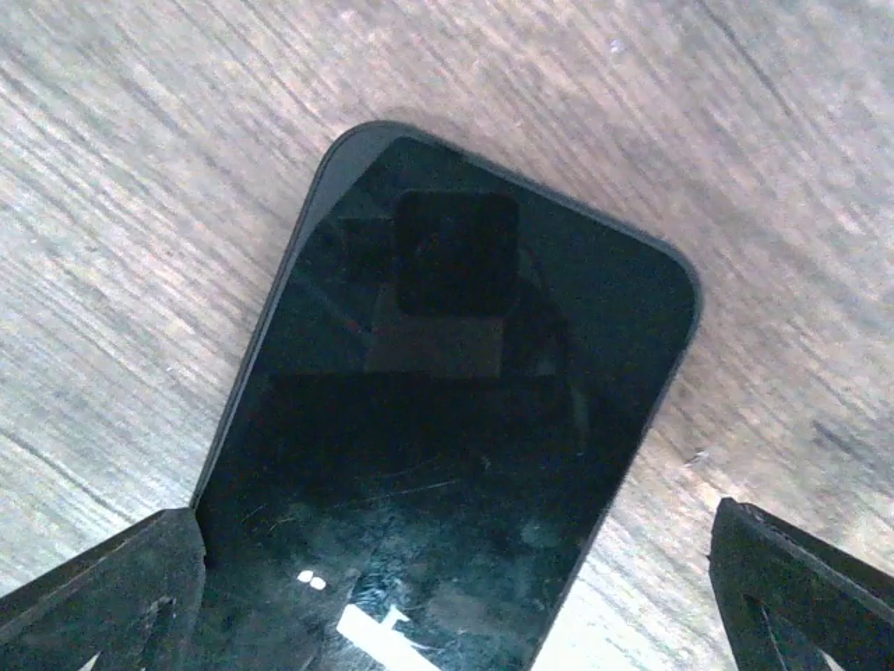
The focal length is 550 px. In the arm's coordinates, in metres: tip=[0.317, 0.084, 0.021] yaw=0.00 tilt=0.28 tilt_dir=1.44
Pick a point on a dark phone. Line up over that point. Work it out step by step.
Dark phone: pixel (470, 341)
Going straight down, the gripper lands at: (454, 523)
Offset right in the picture ≈ 0.003 m
Offset up in the picture ≈ 0.033 m
Picture right, in the arm's axes = (cos(yaw), sin(yaw)) = (cos(0.00), sin(0.00)) = (1.000, 0.000)
Picture up, in the arm's axes = (-sin(yaw), cos(yaw)) = (0.000, 1.000)
Move = offset right × picture right + offset up × picture up = 0.003 × (1.000, 0.000) + 0.033 × (0.000, 1.000) = (0.003, 0.033) m
Target = tip + move = (0.317, 0.084) + (0.003, 0.033) = (0.320, 0.117) m
Distance to move = √(0.003² + 0.033²) = 0.033 m
Lined up already (within 0.02 m)? 0.033 ≥ 0.02, so no
